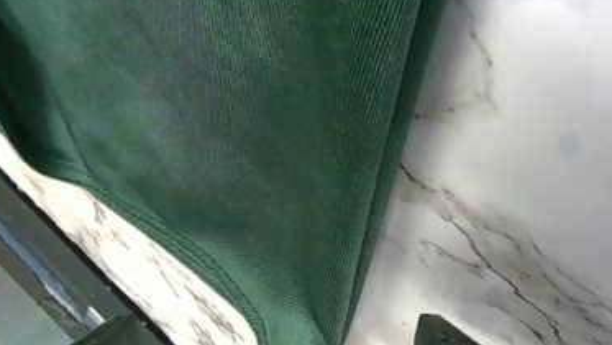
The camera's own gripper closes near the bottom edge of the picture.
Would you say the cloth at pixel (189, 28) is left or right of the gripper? Confirmed: left.
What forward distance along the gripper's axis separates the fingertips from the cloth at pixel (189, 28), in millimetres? I'd say 51 millimeters.
